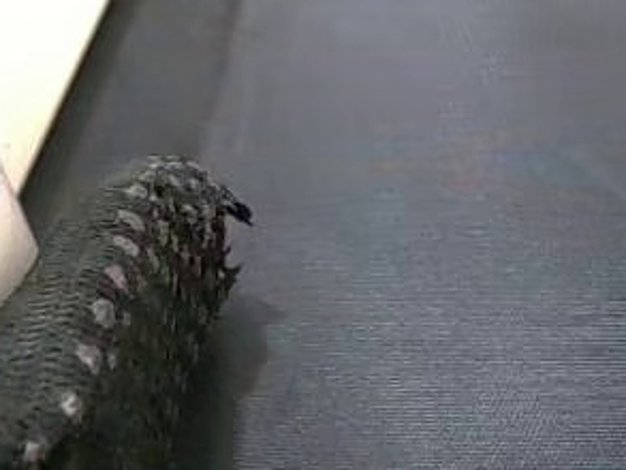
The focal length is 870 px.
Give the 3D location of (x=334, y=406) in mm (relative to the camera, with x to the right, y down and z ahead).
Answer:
(3, 21, 108)

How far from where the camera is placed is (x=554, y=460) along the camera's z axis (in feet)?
0.32

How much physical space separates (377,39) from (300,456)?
3.72 inches

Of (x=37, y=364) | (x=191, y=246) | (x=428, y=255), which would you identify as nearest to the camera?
(x=37, y=364)

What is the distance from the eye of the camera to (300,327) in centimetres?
11.8

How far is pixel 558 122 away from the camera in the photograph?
0.470ft

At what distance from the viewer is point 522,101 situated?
0.490ft

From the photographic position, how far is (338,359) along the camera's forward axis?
0.371 feet

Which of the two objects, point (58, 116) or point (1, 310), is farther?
point (58, 116)

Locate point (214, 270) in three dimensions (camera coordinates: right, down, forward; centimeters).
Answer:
(-1.1, 0.4, 9.7)

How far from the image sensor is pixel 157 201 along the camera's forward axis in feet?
0.28

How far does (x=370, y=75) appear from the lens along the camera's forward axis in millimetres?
162

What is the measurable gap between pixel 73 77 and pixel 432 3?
0.07 meters

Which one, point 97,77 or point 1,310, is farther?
point 97,77

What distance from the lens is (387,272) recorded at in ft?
0.40

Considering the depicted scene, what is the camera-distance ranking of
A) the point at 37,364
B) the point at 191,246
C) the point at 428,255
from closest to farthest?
the point at 37,364 < the point at 191,246 < the point at 428,255

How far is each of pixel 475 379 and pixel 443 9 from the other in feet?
0.31

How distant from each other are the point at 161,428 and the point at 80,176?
0.07m

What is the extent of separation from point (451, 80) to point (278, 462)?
83mm

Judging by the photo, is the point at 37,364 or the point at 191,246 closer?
the point at 37,364

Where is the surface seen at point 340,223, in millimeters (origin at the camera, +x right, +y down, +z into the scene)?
(4, -2, 133)

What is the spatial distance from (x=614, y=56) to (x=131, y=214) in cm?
10.9

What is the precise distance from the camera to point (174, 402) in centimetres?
8.1
